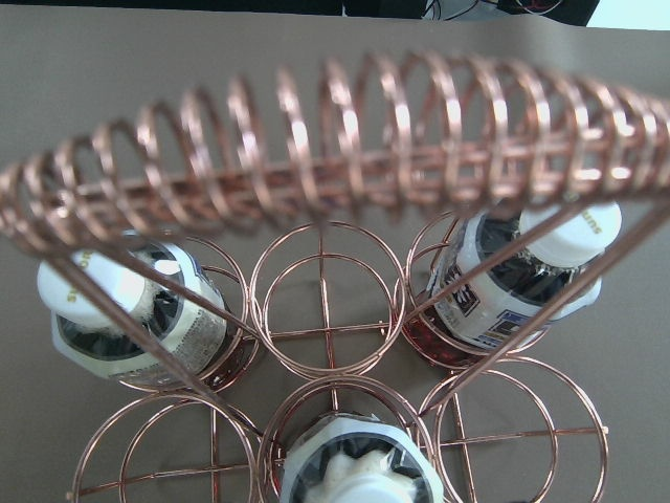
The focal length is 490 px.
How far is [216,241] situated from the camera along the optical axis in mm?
399

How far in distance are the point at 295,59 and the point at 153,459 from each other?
36.2 cm

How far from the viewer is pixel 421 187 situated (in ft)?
0.27

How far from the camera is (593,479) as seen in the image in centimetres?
34.2

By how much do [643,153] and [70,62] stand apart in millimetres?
505

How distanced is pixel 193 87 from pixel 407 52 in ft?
0.68

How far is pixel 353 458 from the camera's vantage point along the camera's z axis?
6.82 inches

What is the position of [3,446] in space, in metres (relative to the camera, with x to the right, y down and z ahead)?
(-0.233, 0.135, 0.340)

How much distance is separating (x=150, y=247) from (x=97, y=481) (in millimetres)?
223

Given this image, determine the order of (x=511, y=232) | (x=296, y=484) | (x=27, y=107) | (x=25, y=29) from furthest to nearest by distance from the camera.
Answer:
(x=25, y=29), (x=27, y=107), (x=511, y=232), (x=296, y=484)

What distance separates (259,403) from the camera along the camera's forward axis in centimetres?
35.4

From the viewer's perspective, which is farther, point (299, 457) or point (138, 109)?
point (138, 109)

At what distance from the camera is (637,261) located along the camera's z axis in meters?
0.40

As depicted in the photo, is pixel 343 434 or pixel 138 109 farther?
pixel 138 109

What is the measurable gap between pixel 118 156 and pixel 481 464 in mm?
380

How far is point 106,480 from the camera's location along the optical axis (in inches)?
13.17

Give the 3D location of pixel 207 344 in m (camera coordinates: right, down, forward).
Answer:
(-0.061, 0.043, 0.234)

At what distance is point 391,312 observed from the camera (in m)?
0.32

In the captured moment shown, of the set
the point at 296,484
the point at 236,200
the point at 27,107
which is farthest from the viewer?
the point at 27,107

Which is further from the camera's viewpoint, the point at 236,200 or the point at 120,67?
the point at 120,67

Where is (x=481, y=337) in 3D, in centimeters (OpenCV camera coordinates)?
(7.5, 4.3, 25.3)

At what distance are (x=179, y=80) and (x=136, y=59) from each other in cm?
4.9

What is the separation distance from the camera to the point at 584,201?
0.09 metres
